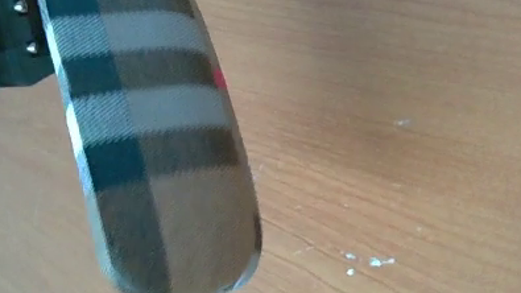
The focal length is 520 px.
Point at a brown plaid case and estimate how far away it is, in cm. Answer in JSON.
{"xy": [166, 185], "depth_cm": 17.5}
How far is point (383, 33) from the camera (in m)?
0.30
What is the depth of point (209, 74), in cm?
20.5
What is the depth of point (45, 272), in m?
0.50
